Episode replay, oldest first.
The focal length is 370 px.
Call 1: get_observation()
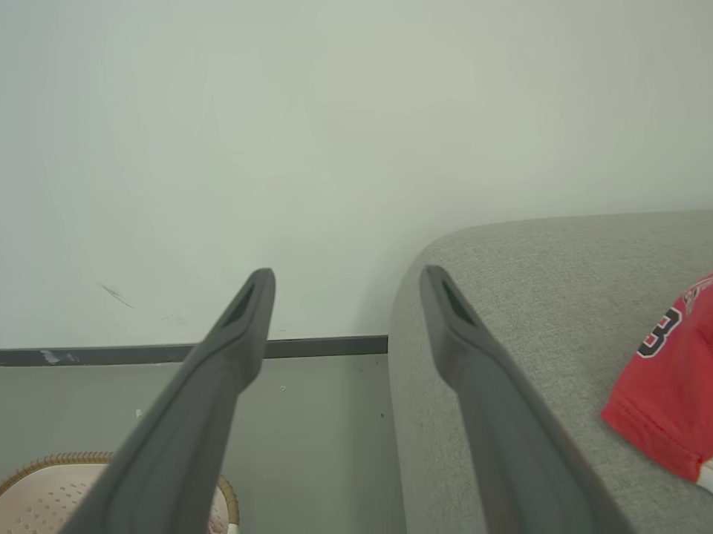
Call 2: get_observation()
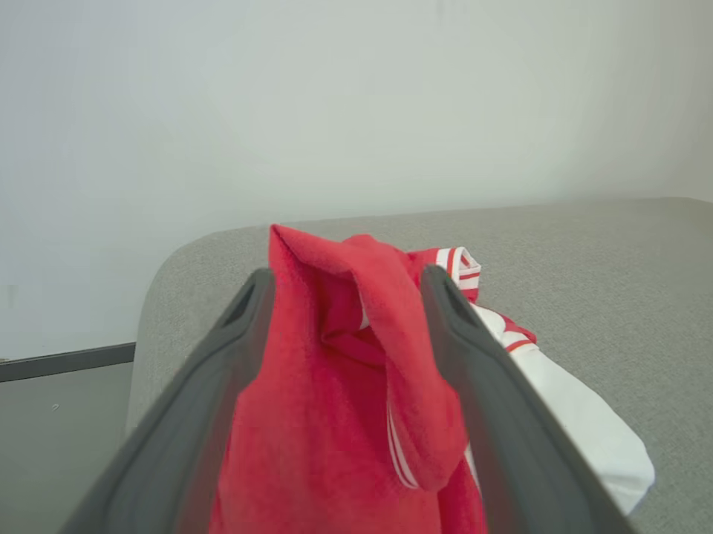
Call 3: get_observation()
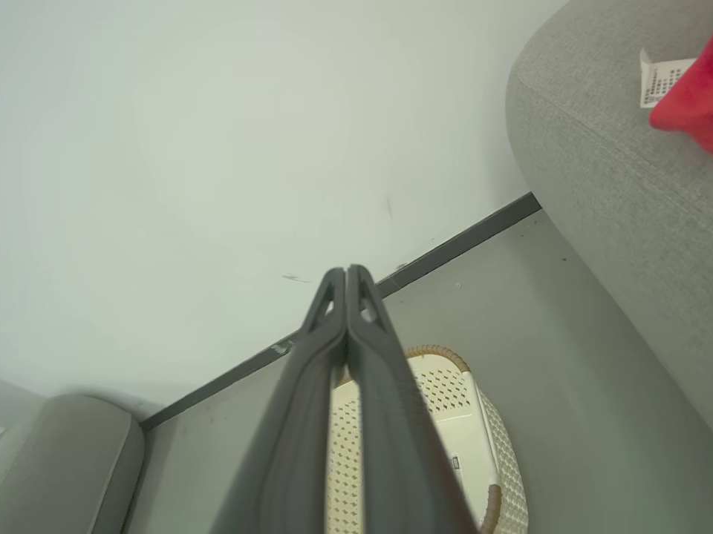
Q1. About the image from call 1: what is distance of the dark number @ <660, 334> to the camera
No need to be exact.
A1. 20 cm.

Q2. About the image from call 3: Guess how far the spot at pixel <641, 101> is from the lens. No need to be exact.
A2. 22 cm.

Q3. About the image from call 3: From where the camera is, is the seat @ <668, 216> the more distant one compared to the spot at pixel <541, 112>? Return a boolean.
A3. False

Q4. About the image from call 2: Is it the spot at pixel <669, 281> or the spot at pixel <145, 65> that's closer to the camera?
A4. The spot at pixel <145, 65>.

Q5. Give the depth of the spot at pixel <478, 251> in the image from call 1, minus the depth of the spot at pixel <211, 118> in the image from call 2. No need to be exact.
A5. -8 cm.

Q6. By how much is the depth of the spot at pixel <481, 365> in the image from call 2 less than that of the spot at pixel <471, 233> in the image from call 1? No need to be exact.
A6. 31 cm.

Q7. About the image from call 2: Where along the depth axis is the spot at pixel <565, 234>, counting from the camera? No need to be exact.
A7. 49 cm.

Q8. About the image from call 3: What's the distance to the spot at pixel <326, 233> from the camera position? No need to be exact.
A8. 68 cm.

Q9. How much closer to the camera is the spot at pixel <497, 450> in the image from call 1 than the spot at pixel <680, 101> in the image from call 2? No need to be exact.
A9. 53 cm.

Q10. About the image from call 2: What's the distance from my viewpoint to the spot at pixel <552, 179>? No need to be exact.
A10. 64 cm.

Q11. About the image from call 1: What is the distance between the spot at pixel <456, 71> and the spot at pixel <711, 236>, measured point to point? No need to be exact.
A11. 28 cm.

